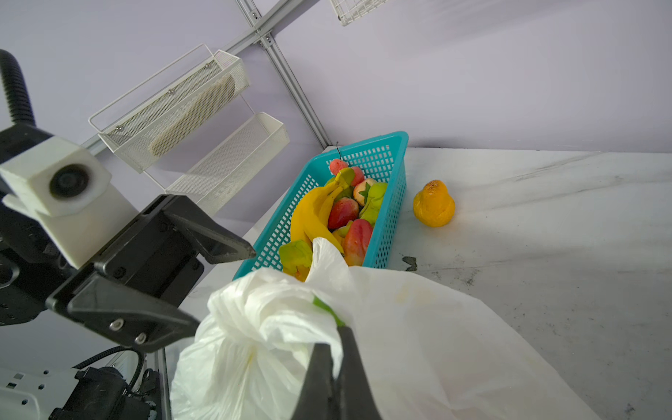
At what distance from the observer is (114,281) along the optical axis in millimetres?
168

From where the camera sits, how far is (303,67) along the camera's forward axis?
0.716 metres

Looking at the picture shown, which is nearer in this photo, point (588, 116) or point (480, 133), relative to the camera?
point (588, 116)

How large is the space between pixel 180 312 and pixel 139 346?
0.059m

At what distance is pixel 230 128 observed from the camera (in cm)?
70.4

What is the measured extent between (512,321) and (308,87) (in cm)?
73.8

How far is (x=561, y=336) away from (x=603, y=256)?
0.104 meters

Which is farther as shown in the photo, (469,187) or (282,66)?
(282,66)

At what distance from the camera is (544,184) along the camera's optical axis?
0.374 metres

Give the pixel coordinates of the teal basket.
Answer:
(398,185)

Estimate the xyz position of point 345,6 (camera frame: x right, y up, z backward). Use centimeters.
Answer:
(1.2, 25.1, -31.4)

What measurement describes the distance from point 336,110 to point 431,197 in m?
0.488

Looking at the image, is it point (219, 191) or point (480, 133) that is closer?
point (480, 133)

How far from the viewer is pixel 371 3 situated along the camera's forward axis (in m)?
0.303

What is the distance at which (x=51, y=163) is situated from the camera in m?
0.129

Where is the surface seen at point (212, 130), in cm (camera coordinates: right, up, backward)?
(-34.7, 21.2, -67.9)

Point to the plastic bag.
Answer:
(403,329)

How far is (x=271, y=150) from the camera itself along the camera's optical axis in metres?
0.659

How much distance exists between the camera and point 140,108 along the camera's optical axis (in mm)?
569
